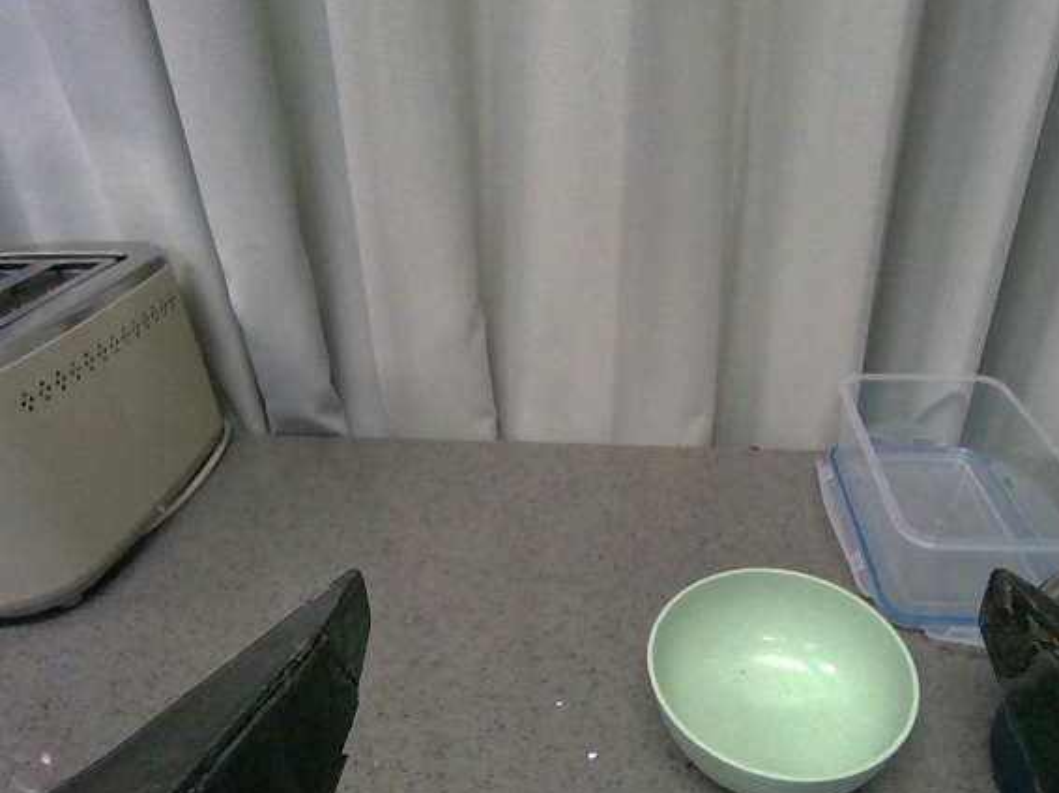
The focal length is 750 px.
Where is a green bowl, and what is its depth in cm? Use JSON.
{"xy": [783, 679], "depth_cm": 42.9}
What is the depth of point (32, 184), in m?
0.597
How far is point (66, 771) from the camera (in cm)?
39.2
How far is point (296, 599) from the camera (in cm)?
50.2
